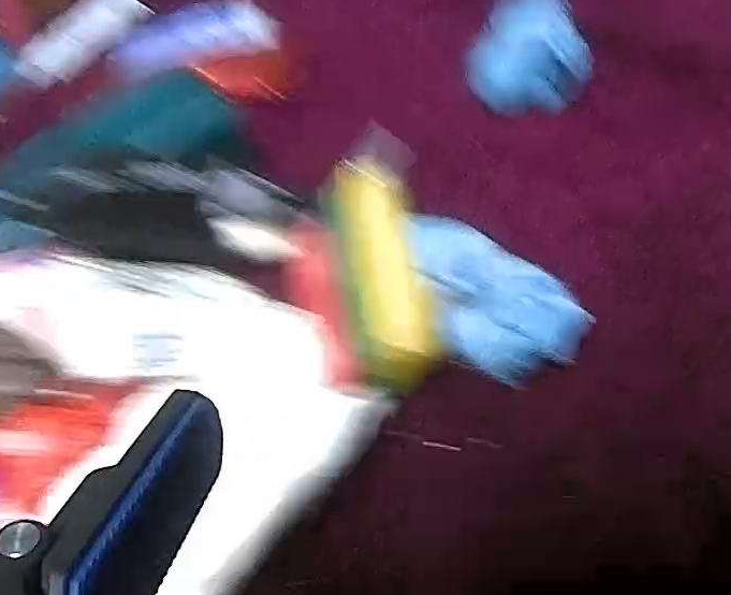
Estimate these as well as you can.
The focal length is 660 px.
Input: The spot at pixel (82, 55) is how far from the camera? Measure in cm.
Output: Looks like 58.1 centimeters.
Input: Would you say the spot at pixel (134, 59) or the spot at pixel (379, 229) is farther from the camera?
Output: The spot at pixel (134, 59) is deeper.
Input: Estimate the camera's range to the spot at pixel (383, 501). Measure in cm.
Output: I'd estimate 19.1 centimeters.
Input: Tell me how far into the scene the spot at pixel (457, 584) sits, measured from the camera. Measure in cm.
Output: Somewhere near 16.6 centimeters.
